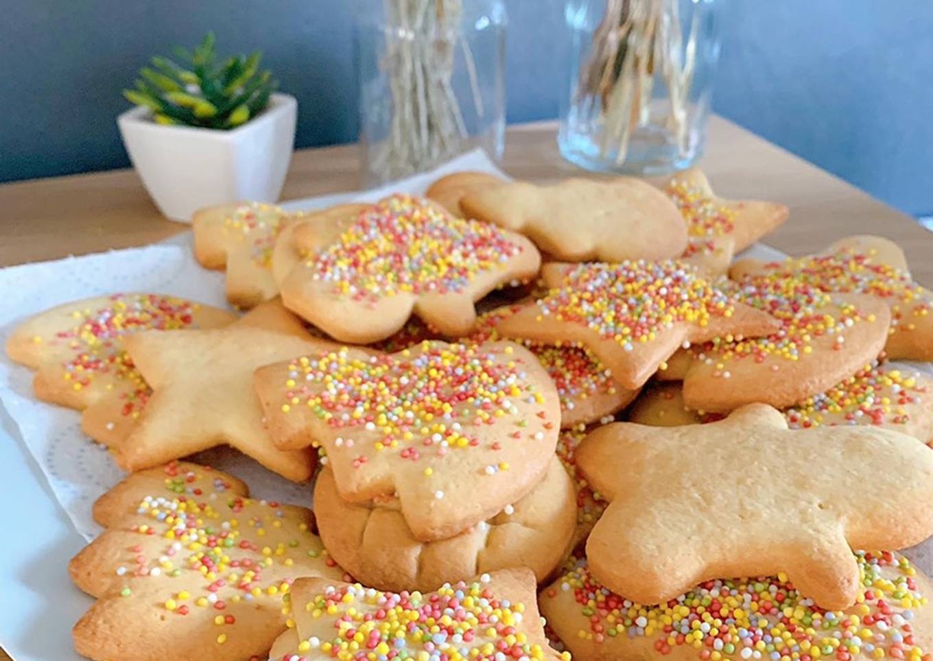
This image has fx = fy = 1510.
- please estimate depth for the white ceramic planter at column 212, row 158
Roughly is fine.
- Estimated at 0.61 metres.
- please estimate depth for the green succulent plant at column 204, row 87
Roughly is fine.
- Estimated at 0.61 metres.
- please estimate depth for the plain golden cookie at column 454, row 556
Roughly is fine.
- Estimated at 0.42 metres.
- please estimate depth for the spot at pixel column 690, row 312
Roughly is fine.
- Estimated at 0.49 metres.
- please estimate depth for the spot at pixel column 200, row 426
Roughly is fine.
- Estimated at 0.47 metres.
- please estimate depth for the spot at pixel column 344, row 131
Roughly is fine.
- Estimated at 0.74 metres.
